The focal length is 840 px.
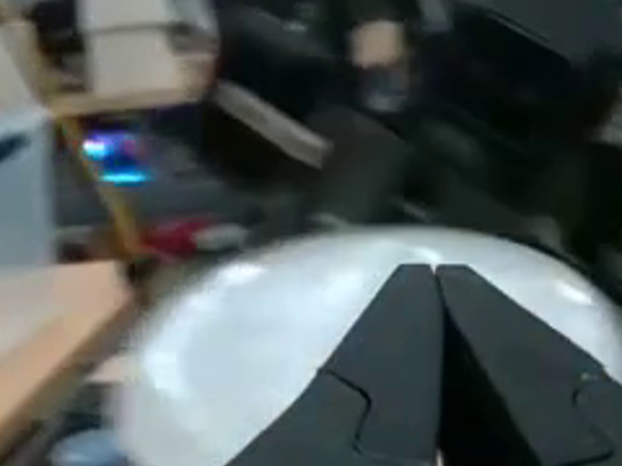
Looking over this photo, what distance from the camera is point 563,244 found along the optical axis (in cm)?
28.5

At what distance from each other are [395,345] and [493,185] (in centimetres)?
21.2

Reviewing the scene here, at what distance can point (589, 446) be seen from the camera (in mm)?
60

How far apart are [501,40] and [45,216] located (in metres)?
0.782

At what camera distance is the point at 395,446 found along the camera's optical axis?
0.202 feet

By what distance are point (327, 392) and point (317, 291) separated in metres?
0.134

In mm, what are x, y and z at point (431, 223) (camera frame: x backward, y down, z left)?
(-272, -3, -40)

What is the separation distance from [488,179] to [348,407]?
0.227 meters

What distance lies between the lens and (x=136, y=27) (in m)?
2.204

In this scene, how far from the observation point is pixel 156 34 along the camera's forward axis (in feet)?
7.237

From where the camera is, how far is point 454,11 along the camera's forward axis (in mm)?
267

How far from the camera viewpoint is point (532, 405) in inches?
2.67

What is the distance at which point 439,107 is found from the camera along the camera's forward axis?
29.0cm

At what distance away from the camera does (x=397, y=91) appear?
29.4 centimetres

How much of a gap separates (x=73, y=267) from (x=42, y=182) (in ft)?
0.912

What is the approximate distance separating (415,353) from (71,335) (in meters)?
0.924

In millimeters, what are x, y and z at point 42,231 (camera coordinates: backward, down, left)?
(-960, -4, 296)

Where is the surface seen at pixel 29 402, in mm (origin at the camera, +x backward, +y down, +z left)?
(-835, 159, 266)
